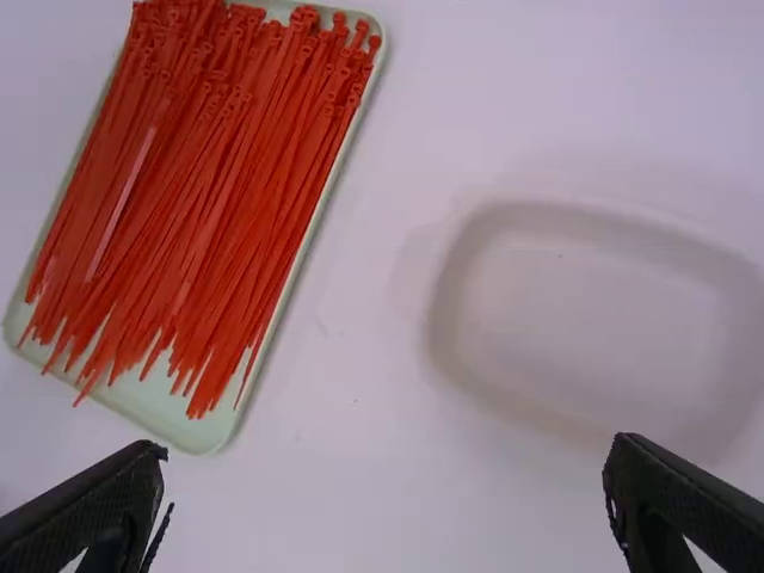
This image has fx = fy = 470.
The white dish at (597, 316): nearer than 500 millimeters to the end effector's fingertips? Yes
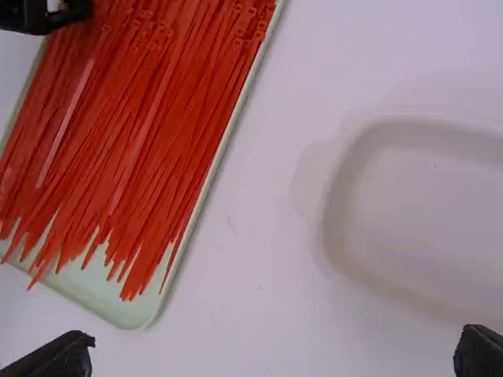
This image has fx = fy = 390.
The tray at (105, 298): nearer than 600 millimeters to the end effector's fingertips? Yes
